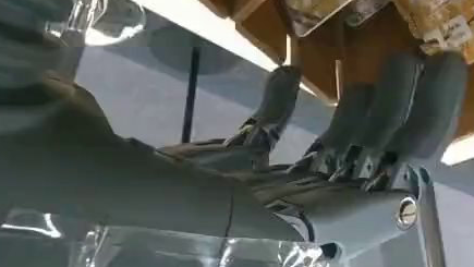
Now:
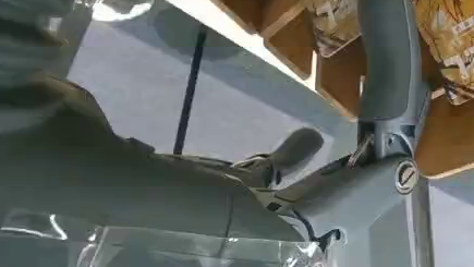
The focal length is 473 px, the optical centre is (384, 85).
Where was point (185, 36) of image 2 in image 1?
[180, 55]
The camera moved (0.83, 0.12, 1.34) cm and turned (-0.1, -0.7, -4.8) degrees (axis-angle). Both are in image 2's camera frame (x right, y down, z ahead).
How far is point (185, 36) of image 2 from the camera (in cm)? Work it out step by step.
Match in image 1: (180, 55)
Lens distortion: small
Without the rotation = (180, 55) rotated by (0.1, 0.7, 4.8) degrees = (190, 38)
Shift in x = 190 - 185 = 5 px, too small to triangulate
Estimated depth: about 152.8 cm
